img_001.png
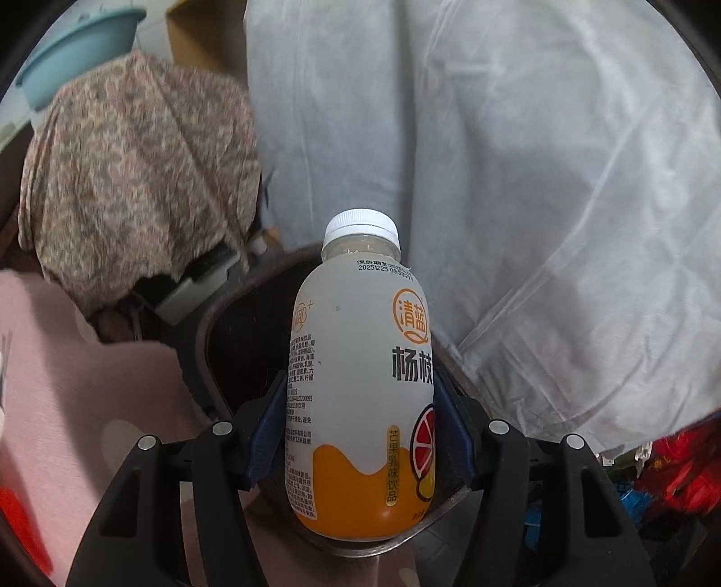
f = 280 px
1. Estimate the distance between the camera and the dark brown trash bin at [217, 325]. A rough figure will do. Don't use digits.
twenty-six centimetres
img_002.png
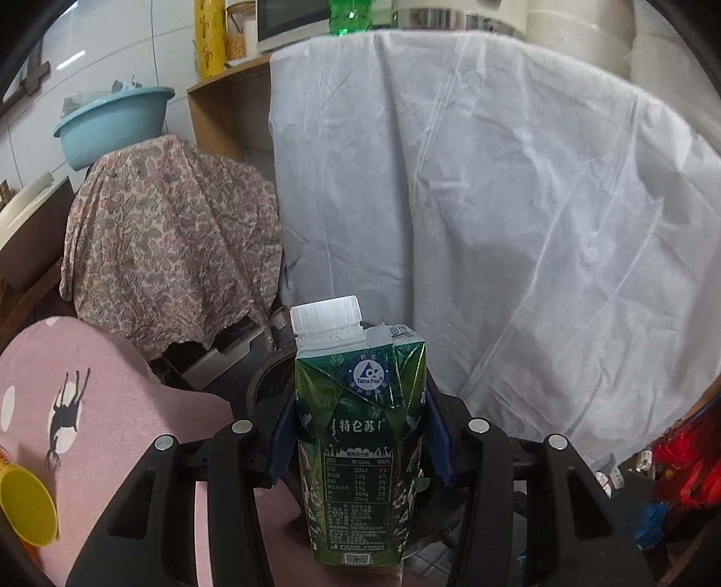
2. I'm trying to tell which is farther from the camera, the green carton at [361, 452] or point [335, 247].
point [335, 247]
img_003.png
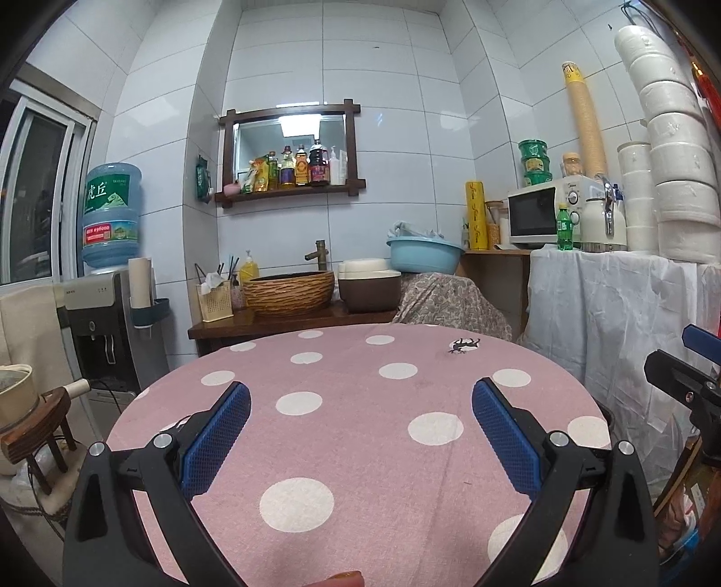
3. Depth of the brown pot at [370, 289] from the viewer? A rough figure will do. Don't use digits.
ninety-five centimetres
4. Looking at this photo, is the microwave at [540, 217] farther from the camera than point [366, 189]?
no
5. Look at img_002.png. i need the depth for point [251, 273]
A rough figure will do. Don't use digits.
seventy-four centimetres
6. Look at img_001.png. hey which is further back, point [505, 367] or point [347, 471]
point [505, 367]
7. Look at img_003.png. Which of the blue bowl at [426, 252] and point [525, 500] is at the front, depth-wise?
point [525, 500]
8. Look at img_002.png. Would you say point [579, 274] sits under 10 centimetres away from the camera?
no
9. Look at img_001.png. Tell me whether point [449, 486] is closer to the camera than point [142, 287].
yes
